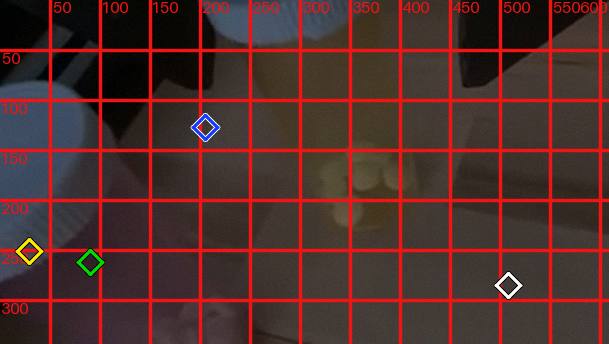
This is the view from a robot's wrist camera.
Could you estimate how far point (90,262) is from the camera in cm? 8.3
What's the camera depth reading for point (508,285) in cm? 11.2
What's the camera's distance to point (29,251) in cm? 7.2
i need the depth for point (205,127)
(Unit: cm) 16.4
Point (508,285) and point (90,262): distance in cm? 7.2
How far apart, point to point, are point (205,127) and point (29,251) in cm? 9.4
